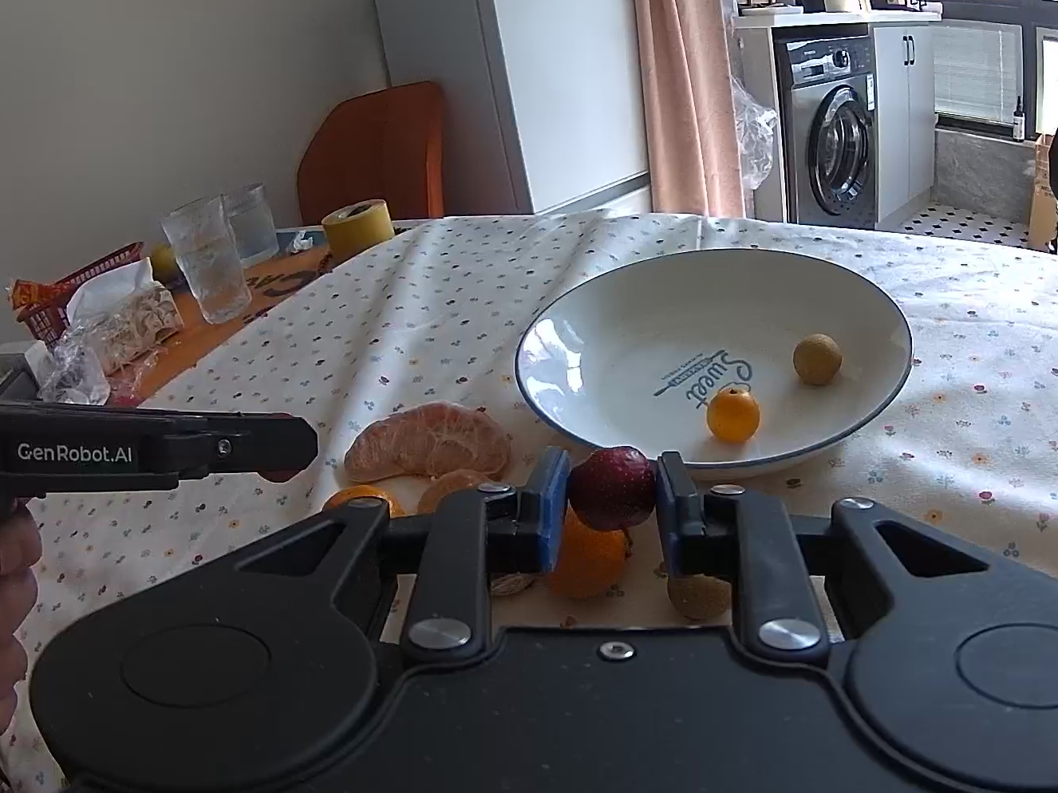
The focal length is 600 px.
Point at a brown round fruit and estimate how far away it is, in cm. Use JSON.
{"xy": [819, 360], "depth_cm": 29.7}
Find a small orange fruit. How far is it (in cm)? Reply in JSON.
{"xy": [732, 416], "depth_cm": 26.8}
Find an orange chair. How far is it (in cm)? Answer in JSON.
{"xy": [384, 148], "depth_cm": 121.3}
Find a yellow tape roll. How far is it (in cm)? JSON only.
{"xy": [357, 228], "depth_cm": 61.1}
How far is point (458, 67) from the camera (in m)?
1.119
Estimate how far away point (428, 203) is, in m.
1.125
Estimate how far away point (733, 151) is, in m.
1.374
